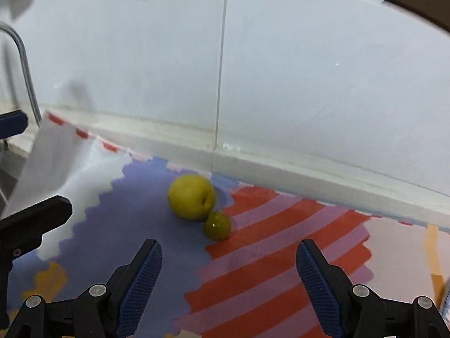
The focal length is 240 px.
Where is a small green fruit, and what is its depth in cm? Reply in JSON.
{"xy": [217, 227], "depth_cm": 23.1}
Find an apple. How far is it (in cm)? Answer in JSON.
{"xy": [191, 196], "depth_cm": 23.5}
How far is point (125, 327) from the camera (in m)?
0.07
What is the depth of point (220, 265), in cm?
21.9
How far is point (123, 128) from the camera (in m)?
0.32
